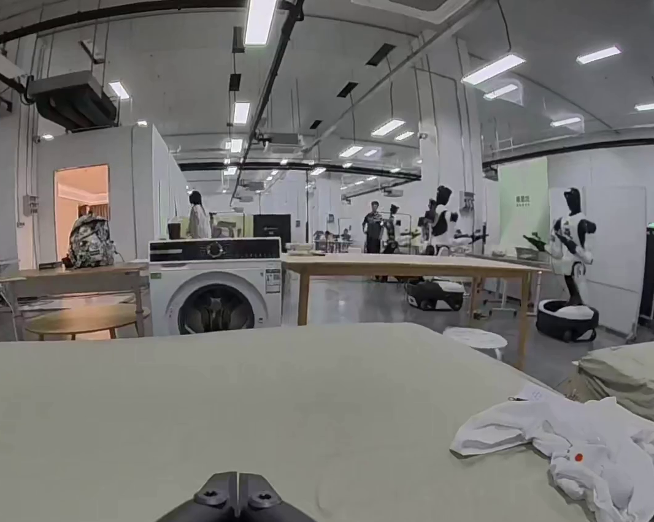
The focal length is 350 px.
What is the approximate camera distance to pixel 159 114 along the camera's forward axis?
7.943 meters

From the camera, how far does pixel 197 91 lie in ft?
26.418

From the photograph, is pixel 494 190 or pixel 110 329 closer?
pixel 110 329

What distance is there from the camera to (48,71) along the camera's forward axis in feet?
14.938

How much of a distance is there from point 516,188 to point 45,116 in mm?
7393

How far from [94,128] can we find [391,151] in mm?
6873

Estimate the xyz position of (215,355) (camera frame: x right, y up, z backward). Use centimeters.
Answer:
(-26.4, -22.5, -77.9)

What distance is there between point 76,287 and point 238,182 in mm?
7154

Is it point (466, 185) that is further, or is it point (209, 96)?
point (209, 96)

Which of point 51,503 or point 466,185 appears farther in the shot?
point 466,185

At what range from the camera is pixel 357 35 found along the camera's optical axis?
21.917 ft

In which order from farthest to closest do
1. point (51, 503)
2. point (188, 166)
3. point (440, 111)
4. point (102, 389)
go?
point (188, 166), point (440, 111), point (102, 389), point (51, 503)

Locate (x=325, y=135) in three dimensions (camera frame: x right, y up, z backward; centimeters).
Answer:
(7.5, 323.0, -879.0)

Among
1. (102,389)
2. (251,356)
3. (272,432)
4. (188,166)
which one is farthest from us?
(188,166)

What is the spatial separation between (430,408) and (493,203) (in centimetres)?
707.7

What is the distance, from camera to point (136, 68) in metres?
6.757

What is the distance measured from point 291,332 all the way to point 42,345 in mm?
753

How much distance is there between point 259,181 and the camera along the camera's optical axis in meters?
8.312

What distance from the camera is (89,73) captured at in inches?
157.81

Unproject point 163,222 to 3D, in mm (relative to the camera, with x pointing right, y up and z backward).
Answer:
(-3307, 896, -6645)

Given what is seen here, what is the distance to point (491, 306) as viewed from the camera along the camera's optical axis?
4.618 metres

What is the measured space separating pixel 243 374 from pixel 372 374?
0.273 meters

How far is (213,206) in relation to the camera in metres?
8.115
